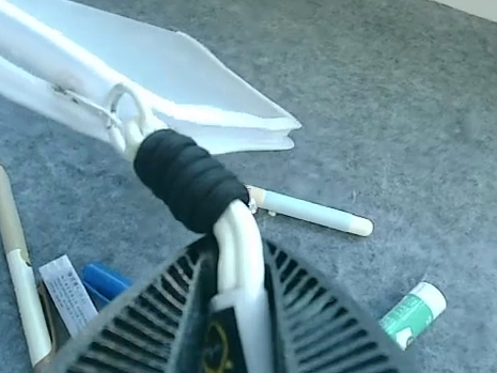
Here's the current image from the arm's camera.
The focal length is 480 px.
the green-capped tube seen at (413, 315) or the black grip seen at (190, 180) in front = black grip
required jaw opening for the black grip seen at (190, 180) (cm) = 1.7
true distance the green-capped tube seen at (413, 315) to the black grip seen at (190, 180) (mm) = 193
